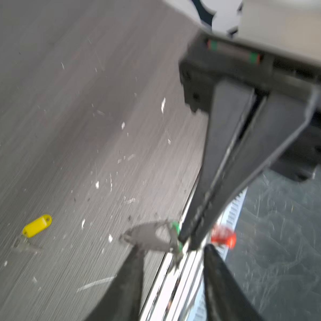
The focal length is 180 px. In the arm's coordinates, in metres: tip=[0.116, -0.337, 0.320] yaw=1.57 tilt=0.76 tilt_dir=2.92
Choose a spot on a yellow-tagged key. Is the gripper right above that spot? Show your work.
Yellow-tagged key: pixel (37, 225)
Where the gripper would land: (140, 220)
Gap right in the image: about -0.192 m
Gap up in the image: about -0.006 m
Image right, in the arm's axes = (cos(yaw), sin(yaw)) = (cos(1.57), sin(1.57)) = (0.001, 1.000)
Image up, in the arm's axes = (-sin(yaw), cos(yaw)) = (-1.000, 0.001)
Move = gap right * image right + gap up * image up = -0.192 * (0.001, 1.000) + (-0.006) * (-1.000, 0.001) = (0.006, -0.192) m
Target = tip + move = (0.116, -0.337) + (0.006, -0.192) = (0.122, -0.529) m
Distance to move = sqrt(0.006^2 + (-0.192)^2) = 0.192 m
Lined up (within 0.02 m)? 0.192 >= 0.02, so no
